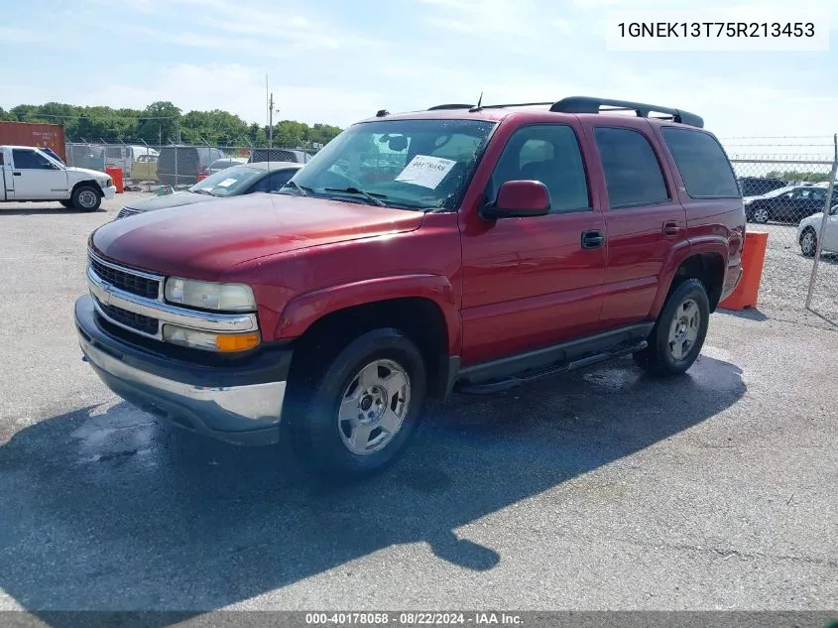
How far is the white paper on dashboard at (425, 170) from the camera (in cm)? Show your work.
Opposite edges: (394, 180), (456, 162)
True size ≈ 37.8 cm
Apparent size = sqrt((456 - 394)^2 + (180 - 162)^2) = 65 px
Focal length ≈ 740 px
Distance = focal length * true size / apparent size = 740 * 37.8 / 65 = 430.3 cm
